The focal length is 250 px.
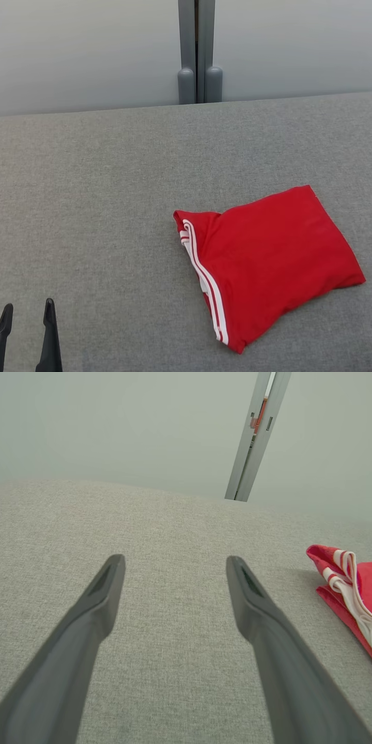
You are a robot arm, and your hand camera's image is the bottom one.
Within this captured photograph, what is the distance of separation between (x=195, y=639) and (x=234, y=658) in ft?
0.115

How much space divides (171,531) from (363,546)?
0.302 meters

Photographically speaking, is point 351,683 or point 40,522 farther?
point 40,522

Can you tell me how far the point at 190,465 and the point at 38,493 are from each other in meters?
0.477

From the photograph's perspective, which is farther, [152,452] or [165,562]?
[152,452]

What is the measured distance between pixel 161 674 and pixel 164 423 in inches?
26.42

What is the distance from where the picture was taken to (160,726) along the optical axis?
168mm

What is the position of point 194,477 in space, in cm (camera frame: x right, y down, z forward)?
(2.6, -25.0, 76.9)

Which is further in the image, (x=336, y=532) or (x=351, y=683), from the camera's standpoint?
(x=336, y=532)

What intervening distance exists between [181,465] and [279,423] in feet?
0.954

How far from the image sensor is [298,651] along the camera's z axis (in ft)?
0.223

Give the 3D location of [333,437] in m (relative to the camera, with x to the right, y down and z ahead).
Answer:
(0.418, -0.341, 0.719)

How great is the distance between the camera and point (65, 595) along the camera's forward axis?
227mm

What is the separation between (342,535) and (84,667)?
0.461m

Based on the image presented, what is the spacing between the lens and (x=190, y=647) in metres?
0.212

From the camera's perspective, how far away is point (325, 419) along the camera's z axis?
69.0 cm

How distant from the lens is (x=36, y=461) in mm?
720

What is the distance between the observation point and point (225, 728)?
0.176m

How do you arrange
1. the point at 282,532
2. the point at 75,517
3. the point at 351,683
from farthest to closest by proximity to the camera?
the point at 282,532 → the point at 75,517 → the point at 351,683

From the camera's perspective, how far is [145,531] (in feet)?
1.078

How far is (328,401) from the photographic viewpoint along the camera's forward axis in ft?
2.184

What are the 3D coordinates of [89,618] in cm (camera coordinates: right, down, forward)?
(-2.9, 1.8, 7.3)

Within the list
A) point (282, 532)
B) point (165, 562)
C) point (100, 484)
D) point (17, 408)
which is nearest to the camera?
point (165, 562)
